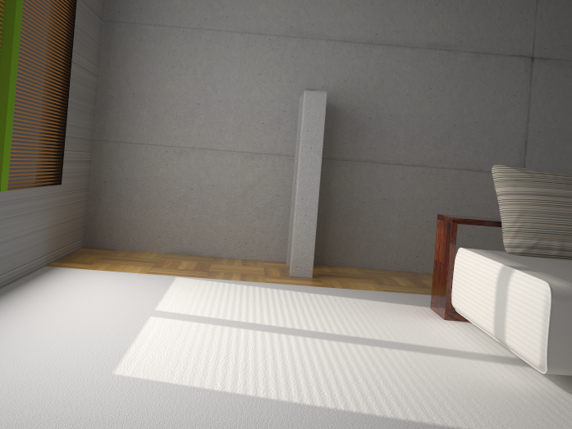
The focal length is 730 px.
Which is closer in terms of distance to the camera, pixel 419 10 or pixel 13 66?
pixel 13 66

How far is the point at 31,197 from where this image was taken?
5.42 meters

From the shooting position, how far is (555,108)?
24.6 feet

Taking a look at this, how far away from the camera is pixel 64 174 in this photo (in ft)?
20.7

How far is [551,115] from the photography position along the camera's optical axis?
7508mm

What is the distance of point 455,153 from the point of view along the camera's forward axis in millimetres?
7491

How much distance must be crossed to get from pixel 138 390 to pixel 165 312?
1.57m

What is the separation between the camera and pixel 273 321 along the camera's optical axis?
465 centimetres

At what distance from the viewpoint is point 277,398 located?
3.14 m

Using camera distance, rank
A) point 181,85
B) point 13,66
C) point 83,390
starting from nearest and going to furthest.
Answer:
point 83,390
point 13,66
point 181,85

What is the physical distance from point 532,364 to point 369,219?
3.85 meters

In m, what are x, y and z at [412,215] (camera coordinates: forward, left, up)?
(7.51, -1.30, 0.00)

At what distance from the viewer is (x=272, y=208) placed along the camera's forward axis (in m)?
7.44

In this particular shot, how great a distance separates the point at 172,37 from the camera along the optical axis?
23.8 feet

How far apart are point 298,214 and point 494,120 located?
8.11ft

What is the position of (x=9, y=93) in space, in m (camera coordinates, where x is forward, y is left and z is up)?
(4.70, 1.82, 0.79)

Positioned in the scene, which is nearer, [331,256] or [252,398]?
[252,398]

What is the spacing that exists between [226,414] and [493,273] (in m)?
2.06

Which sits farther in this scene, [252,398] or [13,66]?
[13,66]

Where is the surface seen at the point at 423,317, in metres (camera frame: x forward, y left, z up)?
(5.20, -0.97, -0.72)

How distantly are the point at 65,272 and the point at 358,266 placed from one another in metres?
3.04

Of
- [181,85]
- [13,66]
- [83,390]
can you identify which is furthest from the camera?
[181,85]

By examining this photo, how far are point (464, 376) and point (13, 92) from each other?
3331mm
